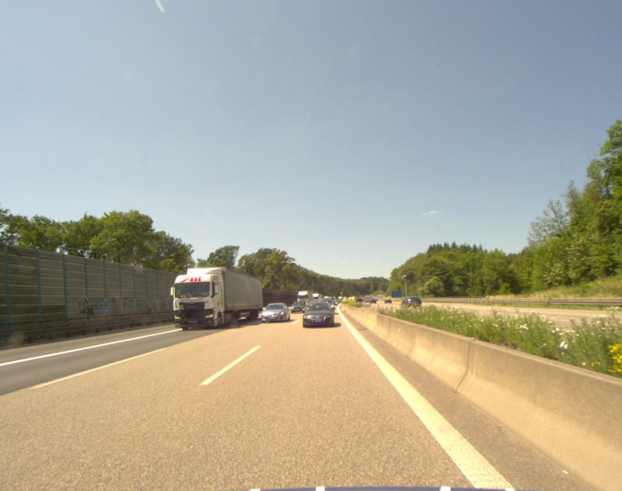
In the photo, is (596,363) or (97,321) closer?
(596,363)

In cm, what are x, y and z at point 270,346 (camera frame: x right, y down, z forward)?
(-145, 373, 1305)

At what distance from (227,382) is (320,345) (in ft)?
19.2

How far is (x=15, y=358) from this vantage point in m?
12.9

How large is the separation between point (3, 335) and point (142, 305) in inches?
532

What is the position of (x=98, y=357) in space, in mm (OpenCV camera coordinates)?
(-7205, 3846, 12341)

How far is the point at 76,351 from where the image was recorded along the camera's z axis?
14.2m

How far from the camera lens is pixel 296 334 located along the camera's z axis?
57.8ft

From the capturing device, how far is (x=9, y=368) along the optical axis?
35.2 feet

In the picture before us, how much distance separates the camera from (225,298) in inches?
979

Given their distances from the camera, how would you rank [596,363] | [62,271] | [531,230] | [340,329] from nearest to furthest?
[596,363], [340,329], [62,271], [531,230]

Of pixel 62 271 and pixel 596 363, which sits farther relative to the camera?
pixel 62 271

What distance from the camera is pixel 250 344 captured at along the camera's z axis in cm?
1426

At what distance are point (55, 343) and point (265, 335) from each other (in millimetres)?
10501

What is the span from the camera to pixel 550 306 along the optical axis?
1304 inches

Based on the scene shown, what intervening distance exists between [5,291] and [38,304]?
6.81ft

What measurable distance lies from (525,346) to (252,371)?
591 centimetres

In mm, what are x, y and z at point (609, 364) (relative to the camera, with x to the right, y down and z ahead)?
(2918, 1168, 3395)

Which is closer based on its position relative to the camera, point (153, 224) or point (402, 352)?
point (402, 352)

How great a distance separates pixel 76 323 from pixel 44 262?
12.4 feet

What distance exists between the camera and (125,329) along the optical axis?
2568 cm

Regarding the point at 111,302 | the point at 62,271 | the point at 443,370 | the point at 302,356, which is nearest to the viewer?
the point at 443,370

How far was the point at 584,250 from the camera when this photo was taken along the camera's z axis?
3946 cm
